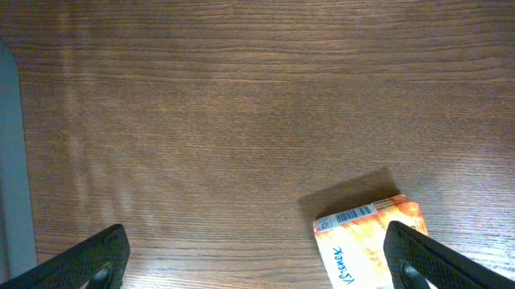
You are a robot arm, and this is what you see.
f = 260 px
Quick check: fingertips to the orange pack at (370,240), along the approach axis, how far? 6.6 centimetres.
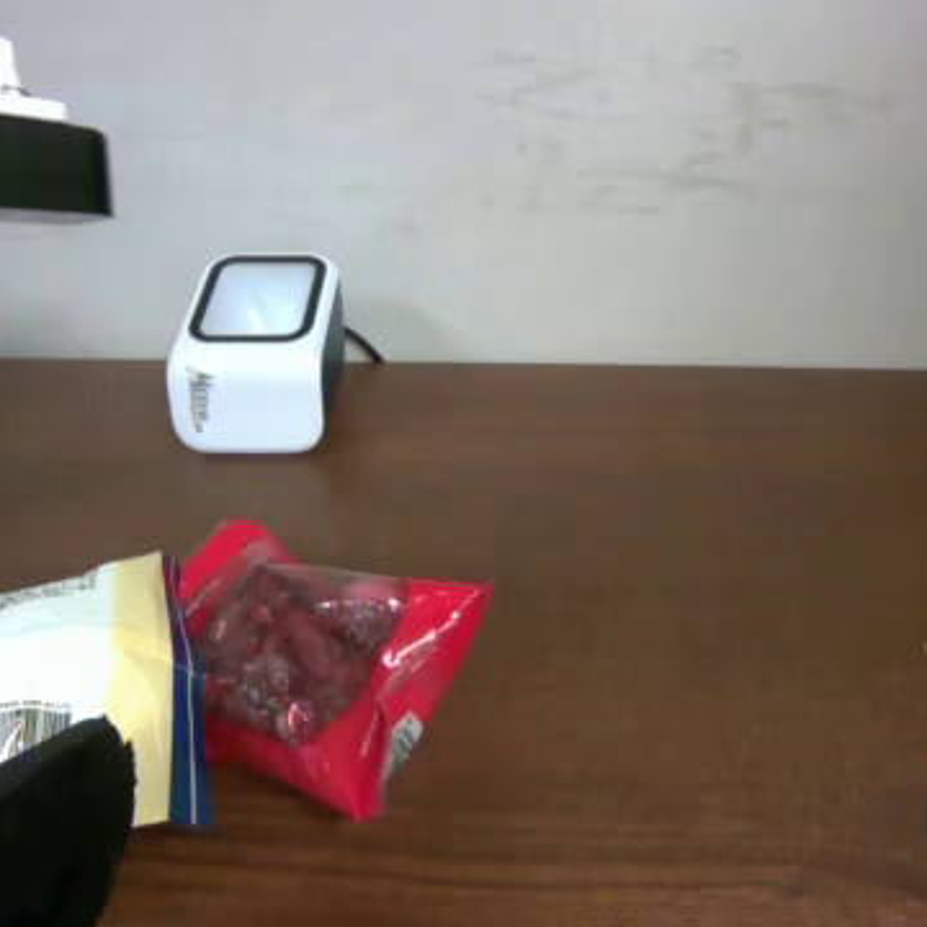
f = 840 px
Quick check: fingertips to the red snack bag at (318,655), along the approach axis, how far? 16.8 centimetres.
